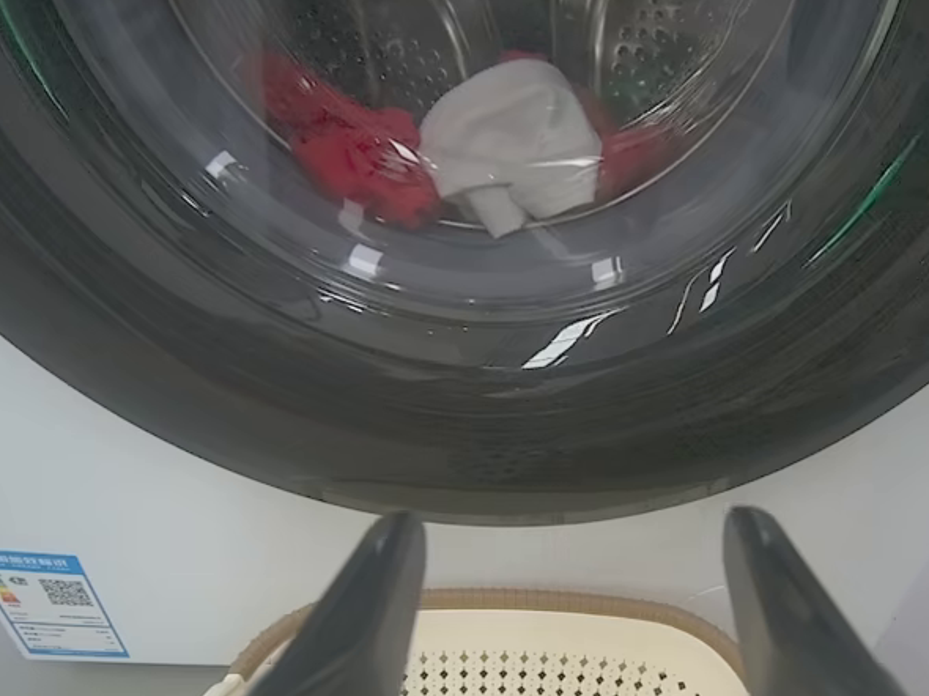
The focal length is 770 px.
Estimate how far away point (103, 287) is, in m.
0.297
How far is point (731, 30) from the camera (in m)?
0.335
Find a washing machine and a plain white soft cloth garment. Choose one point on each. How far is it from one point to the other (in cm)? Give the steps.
Washing machine: at (528, 199), depth ~ 39.6 cm
Plain white soft cloth garment: at (506, 136), depth ~ 38.4 cm
Gap across the image ~ 3.0 cm
Depth gap = 39.6 - 38.4 = 1.2 cm
Straight-line distance = sqrt(gap across the image**2 + depth gap**2) = sqrt(3.0**2 + 1.2**2) = 3.2 cm
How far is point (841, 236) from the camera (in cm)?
29.8
